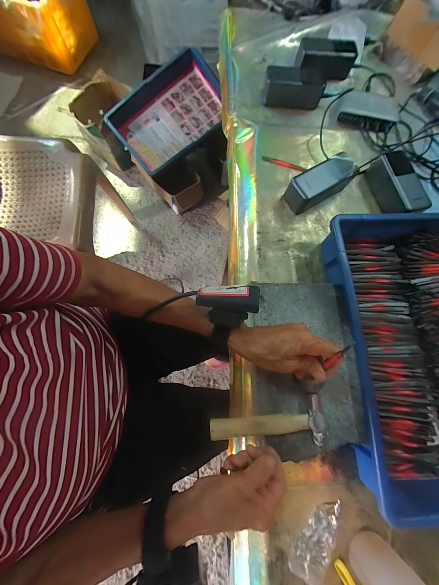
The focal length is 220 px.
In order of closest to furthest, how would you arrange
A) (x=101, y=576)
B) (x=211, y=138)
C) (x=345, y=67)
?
(x=101, y=576)
(x=345, y=67)
(x=211, y=138)

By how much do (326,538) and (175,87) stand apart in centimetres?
128.0

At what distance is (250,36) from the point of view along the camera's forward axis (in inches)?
22.19

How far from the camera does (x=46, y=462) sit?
211 millimetres

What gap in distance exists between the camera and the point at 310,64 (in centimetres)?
51.1

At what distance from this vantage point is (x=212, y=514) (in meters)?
0.221

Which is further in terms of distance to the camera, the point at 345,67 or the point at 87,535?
the point at 345,67

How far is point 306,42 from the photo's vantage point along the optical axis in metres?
0.506

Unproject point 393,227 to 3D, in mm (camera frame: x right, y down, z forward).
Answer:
(306, -114, 394)

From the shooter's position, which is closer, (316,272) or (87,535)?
(87,535)

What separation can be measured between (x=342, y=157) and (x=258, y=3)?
1.694 ft

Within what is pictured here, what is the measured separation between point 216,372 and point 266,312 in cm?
62.1

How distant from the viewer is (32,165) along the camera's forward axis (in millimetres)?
592

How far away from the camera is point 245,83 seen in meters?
0.526

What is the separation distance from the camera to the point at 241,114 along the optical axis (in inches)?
19.80

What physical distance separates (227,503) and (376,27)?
998mm

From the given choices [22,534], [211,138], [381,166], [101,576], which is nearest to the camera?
[22,534]

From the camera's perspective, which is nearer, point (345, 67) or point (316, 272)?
point (316, 272)

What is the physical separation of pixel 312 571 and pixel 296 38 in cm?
104.7

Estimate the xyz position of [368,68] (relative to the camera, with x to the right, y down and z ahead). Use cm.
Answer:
(36.8, -55.2, 55.3)

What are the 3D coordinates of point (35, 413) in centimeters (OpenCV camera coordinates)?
(-17.3, 11.5, 21.1)

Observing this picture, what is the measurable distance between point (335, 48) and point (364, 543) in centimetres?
92.6

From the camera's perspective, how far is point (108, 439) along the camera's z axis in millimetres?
295
